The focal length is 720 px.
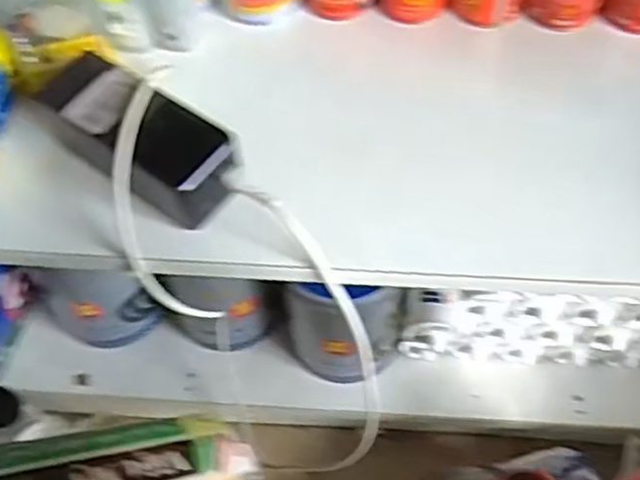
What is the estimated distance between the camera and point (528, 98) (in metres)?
0.56

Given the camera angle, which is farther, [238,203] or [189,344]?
[189,344]

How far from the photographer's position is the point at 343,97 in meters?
0.59

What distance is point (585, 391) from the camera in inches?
27.69

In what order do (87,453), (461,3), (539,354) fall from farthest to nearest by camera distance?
(539,354) > (461,3) > (87,453)

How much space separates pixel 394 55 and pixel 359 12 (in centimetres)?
4.6

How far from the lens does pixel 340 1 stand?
0.56 metres

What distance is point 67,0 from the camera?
48.9cm

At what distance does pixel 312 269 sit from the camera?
45.2 centimetres

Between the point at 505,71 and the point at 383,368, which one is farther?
the point at 383,368

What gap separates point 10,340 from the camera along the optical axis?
2.417 ft

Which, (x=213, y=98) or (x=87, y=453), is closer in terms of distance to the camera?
(x=87, y=453)

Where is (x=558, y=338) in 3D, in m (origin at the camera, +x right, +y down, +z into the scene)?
(0.224, 0.092, 0.667)

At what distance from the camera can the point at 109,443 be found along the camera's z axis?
0.40 m

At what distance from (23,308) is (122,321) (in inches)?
4.17

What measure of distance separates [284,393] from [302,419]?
0.113 feet

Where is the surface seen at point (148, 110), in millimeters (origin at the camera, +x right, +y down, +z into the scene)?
(-106, -80, 456)

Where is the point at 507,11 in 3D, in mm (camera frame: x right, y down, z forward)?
(142, -173, 550)

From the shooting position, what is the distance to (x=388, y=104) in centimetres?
59.4

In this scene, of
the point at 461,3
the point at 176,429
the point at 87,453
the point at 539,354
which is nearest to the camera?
the point at 87,453

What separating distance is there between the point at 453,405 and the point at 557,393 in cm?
10.5

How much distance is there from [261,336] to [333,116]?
0.26 metres

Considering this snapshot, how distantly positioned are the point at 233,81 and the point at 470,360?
14.69 inches
